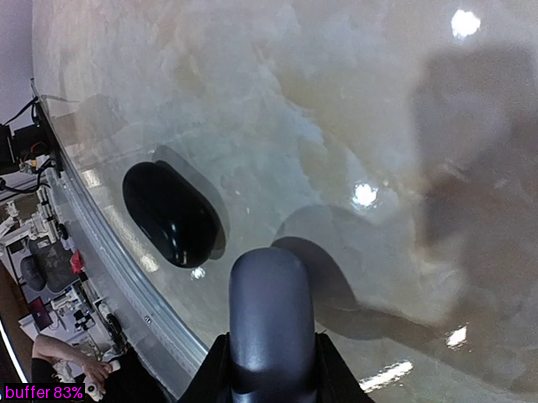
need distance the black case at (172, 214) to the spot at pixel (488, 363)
13.9 cm
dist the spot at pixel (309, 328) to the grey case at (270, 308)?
1.3 cm
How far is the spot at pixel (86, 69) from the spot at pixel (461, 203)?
26.7 cm
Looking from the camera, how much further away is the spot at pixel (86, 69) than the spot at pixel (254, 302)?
11.2 cm
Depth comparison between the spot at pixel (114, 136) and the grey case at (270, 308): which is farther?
the spot at pixel (114, 136)
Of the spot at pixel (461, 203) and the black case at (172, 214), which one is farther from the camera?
the black case at (172, 214)
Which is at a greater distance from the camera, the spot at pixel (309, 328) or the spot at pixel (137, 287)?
the spot at pixel (137, 287)
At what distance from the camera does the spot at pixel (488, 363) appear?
6.7 cm
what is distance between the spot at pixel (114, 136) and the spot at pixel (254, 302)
17.0 cm
